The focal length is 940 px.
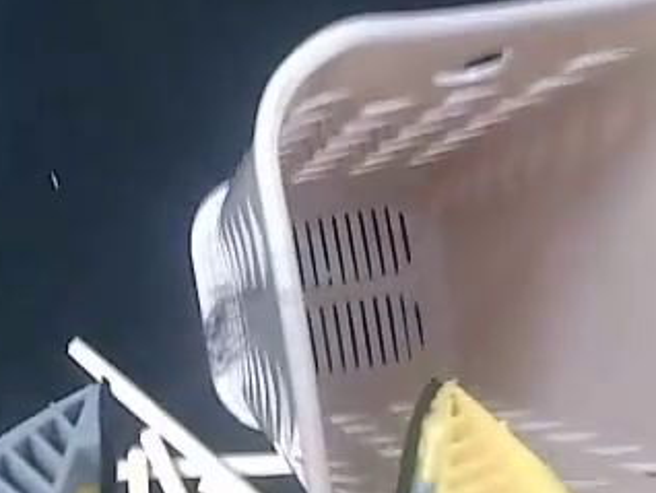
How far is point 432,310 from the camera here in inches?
11.24

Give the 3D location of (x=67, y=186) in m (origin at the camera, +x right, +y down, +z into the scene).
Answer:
(-0.078, -0.018, 0.273)

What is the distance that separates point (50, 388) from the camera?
0.26 m

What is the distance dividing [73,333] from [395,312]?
0.10 meters

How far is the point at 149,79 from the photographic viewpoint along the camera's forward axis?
0.28 metres

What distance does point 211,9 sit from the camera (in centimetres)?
28.8

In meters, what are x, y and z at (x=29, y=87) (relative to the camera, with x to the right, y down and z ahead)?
(-0.090, -0.048, 0.276)

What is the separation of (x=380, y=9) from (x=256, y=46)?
40 mm

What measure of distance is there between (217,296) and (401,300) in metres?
0.07

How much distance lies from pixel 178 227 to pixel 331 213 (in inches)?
1.81

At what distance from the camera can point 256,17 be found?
29.0 cm

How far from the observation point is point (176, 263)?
0.28m

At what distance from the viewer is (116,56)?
0.923 feet

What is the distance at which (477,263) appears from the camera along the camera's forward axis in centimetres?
27.0

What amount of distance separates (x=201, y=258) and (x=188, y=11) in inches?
3.06

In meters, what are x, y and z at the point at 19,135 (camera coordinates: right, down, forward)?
(-0.092, -0.034, 0.273)

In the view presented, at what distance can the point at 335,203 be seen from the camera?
11.12 inches

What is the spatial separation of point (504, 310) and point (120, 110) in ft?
0.41
